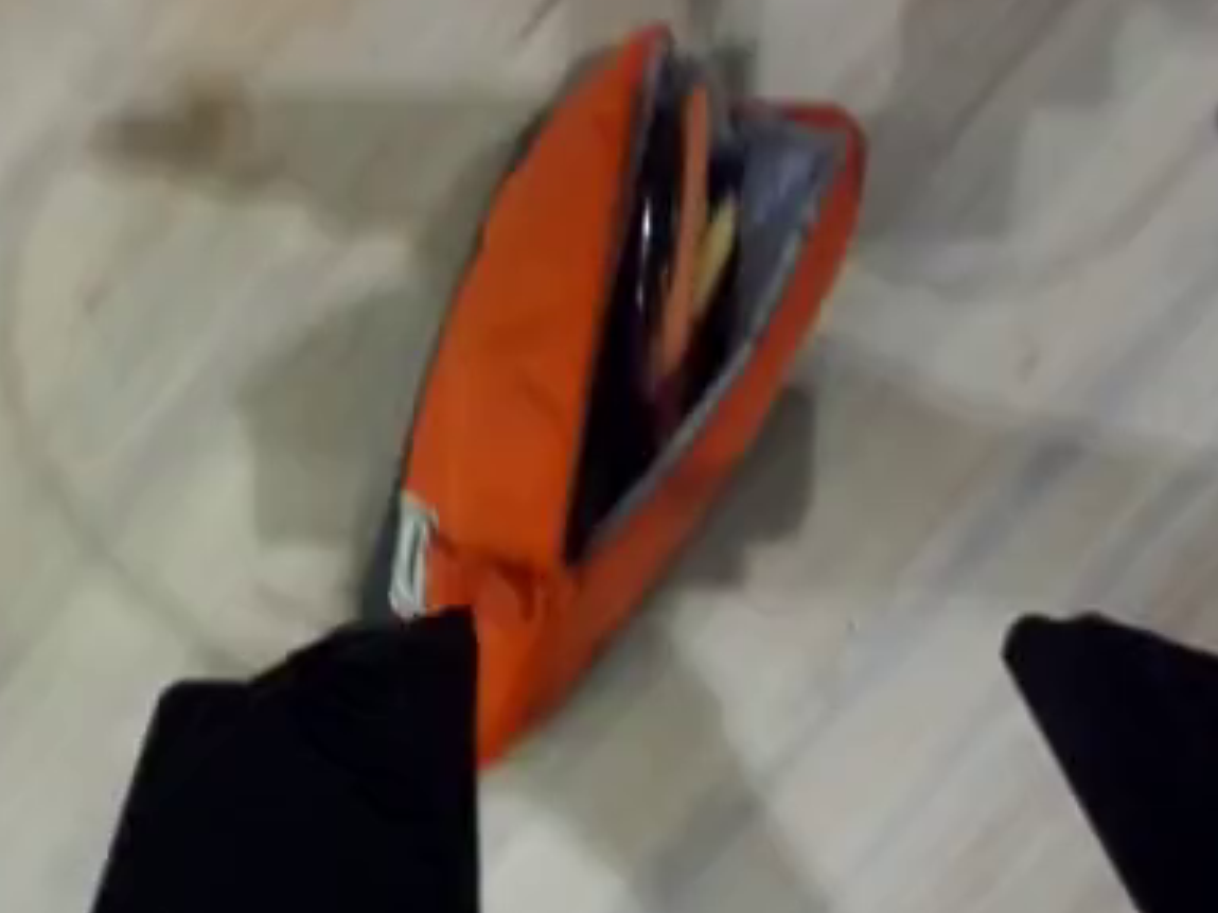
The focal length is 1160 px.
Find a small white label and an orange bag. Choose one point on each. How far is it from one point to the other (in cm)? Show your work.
Small white label: at (415, 520), depth ~ 36.2 cm
Orange bag: at (558, 497), depth ~ 30.9 cm
Offset in the image plane ~ 4.1 cm
Depth offset = 36.2 - 30.9 = 5.3 cm
Distance = sqrt(offset in the image plane**2 + depth offset**2) = sqrt(4.1**2 + 5.3**2) = 6.7 cm
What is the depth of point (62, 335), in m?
0.382
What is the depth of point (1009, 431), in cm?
41.9
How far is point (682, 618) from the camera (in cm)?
42.3
